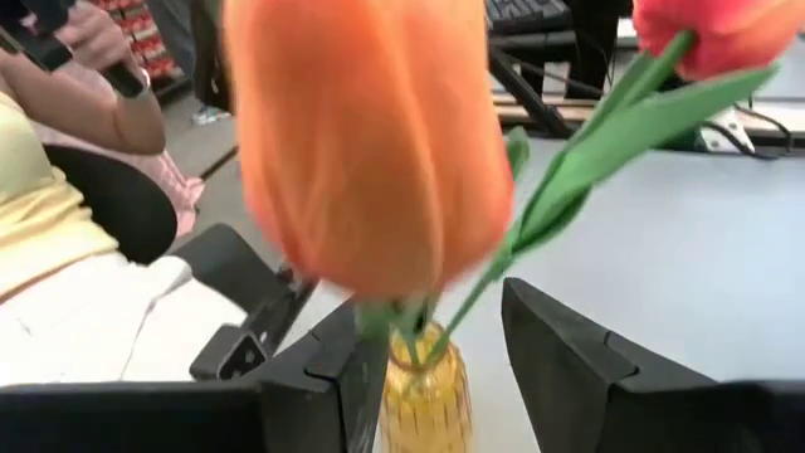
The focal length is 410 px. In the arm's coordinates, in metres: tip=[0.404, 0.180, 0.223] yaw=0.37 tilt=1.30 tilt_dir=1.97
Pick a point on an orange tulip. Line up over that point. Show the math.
Orange tulip: at (375, 165)
Spot straight below the gripper: below the picture
Gap right in the picture ≈ -0.009 m
Gap up in the picture ≈ -0.026 m (measured in the arm's xy plane; from this camera angle, the point appears above the landing spot)
Picture right, in the arm's axes = (cos(yaw), sin(yaw)) = (cos(0.37), sin(0.37)) = (0.932, 0.362)
Picture up, in the arm's axes = (-sin(yaw), cos(yaw)) = (-0.362, 0.932)
Move = gap right * picture right + gap up * picture up = -0.009 * (0.932, 0.362) + (-0.026) * (-0.362, 0.932) = (0.001, -0.027) m
New position = tip + move = (0.404, 0.180) + (0.001, -0.027) = (0.405, 0.153) m
Distance to move = sqrt(0.001^2 + (-0.027)^2) = 0.027 m
Lined up to begin with (within 0.02 m)? 0.027 >= 0.02, so no
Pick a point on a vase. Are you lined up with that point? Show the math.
Vase: at (425, 409)
Spot straight below the gripper: below the picture
Gap right in the picture ≈ -0.014 m
Gap up in the picture ≈ 0.043 m
Picture right, in the arm's axes = (cos(yaw), sin(yaw)) = (cos(0.37), sin(0.37)) = (0.932, 0.362)
Picture up, in the arm's axes = (-sin(yaw), cos(yaw)) = (-0.362, 0.932)
Move = gap right * picture right + gap up * picture up = -0.014 * (0.932, 0.362) + 0.043 * (-0.362, 0.932) = (-0.029, 0.035) m
New position = tip + move = (0.404, 0.180) + (-0.029, 0.035) = (0.375, 0.215) m
Distance to move = sqrt((-0.029)^2 + 0.035^2) = 0.045 m
Lined up (within 0.02 m)? 0.045 >= 0.02, so no
